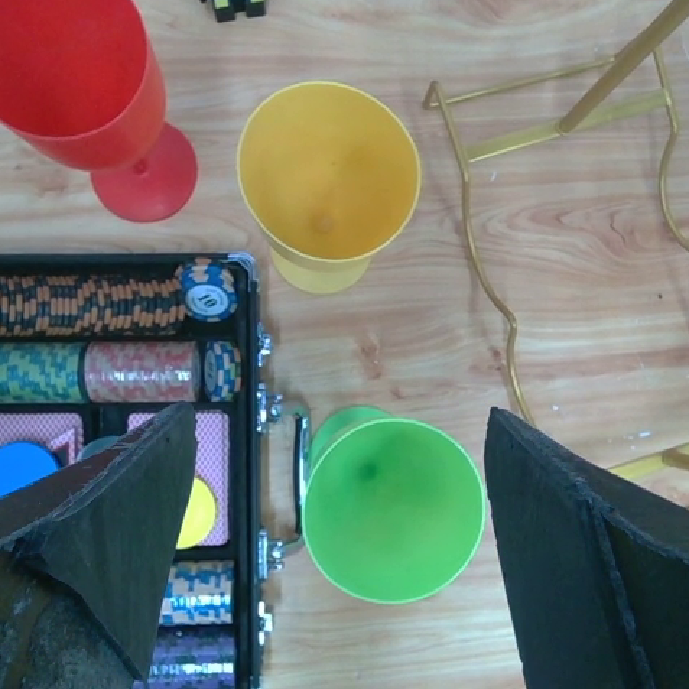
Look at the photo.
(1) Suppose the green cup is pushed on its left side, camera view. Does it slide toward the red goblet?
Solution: no
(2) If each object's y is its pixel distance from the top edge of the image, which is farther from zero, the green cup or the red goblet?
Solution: the green cup
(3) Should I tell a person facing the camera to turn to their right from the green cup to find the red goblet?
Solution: yes
